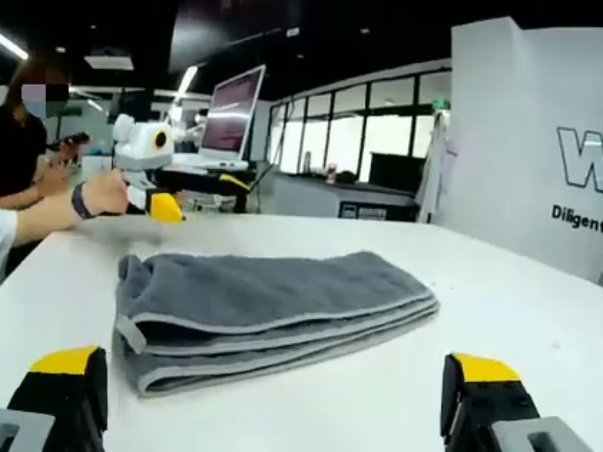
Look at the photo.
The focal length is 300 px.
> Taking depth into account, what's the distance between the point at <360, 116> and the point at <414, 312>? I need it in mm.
5036mm
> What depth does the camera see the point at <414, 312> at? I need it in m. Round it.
0.32m
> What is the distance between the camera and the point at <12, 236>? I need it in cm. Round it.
35cm
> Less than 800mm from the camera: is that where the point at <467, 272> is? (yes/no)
yes
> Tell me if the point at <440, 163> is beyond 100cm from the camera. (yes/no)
yes
